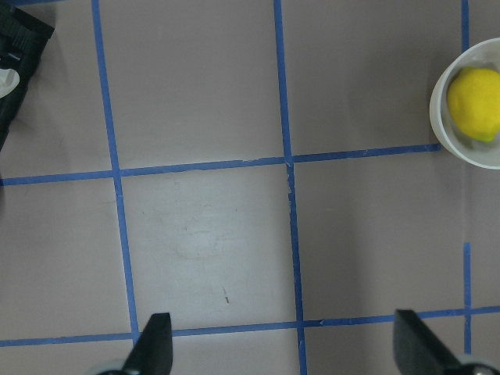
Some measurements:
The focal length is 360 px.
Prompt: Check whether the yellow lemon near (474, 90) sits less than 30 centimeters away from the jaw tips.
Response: No.

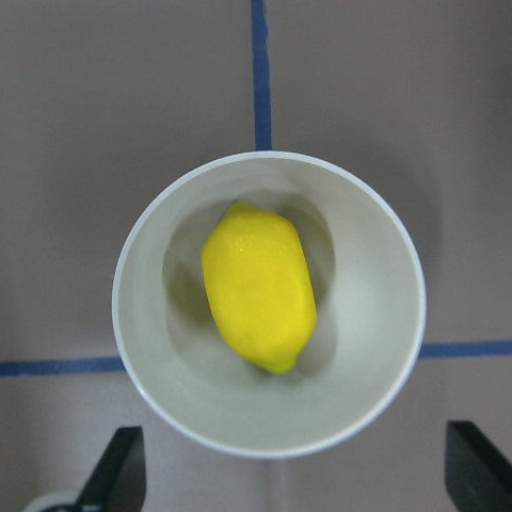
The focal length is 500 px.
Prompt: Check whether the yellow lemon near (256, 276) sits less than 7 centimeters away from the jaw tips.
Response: No.

